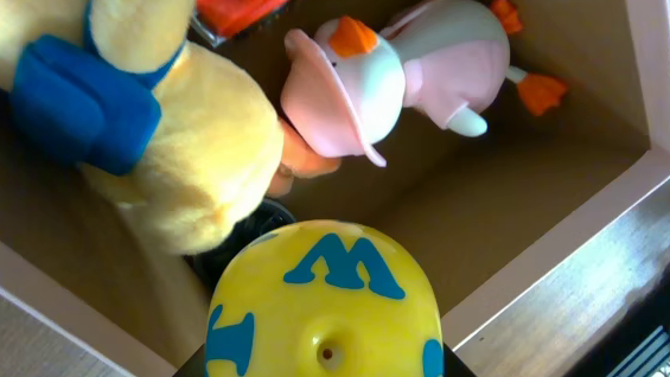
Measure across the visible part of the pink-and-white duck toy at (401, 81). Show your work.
Real size ~ 9.9 cm
Edge pixels: (285, 112), (509, 53)
Size in the image = sqrt((509 - 285)**2 + (112 - 53)**2) = 232 px
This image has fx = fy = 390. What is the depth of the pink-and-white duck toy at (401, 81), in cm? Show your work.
Distance from the camera = focal length * real size / size in the image = 390 * 9.9 / 232 = 16.6 cm
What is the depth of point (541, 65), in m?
0.167
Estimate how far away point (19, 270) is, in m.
0.089
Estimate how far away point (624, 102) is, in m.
0.142
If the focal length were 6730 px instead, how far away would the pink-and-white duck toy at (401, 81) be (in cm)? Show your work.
Distance from the camera = focal length * real size / size in the image = 6730 * 9.9 / 232 = 287.2 cm
